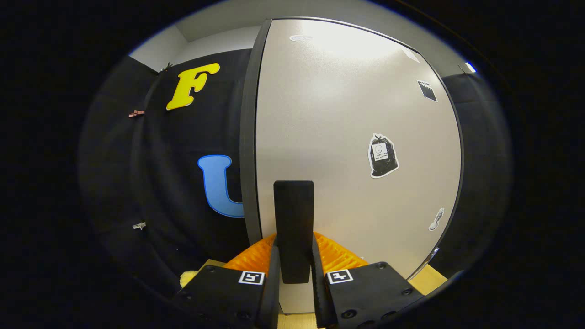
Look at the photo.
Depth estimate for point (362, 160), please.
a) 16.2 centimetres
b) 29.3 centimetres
a
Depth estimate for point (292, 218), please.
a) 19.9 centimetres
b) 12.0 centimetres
b
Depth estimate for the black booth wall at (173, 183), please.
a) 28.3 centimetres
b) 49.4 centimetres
b
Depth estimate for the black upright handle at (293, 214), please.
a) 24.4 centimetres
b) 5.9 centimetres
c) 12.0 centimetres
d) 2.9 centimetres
c
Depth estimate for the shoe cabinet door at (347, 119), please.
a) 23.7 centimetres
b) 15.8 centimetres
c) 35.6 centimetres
b
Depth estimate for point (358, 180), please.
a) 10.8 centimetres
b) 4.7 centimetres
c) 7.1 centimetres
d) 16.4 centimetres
d
